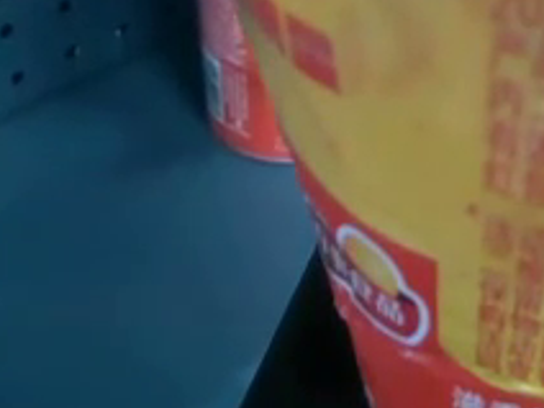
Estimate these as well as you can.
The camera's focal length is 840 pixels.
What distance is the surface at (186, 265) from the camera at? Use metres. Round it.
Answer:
0.32 m
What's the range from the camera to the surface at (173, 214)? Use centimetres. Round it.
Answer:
34 cm
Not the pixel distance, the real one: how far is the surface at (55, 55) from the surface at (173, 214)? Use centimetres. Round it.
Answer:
9 cm
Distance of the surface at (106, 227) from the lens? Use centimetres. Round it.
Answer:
33 cm
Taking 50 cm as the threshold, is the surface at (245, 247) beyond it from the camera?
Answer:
no
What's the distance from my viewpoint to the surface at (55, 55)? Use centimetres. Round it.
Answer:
37 cm
